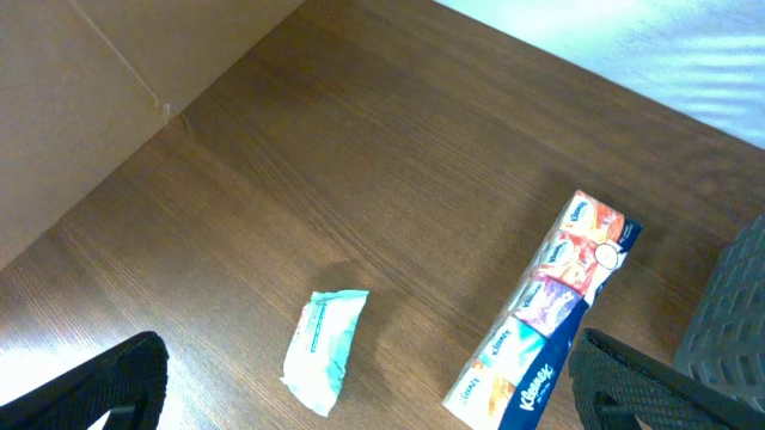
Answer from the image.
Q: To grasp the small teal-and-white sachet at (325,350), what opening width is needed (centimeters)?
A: about 6.1cm
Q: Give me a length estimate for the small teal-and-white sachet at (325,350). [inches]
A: about 4.5in
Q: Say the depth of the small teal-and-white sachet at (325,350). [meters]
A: about 0.387m
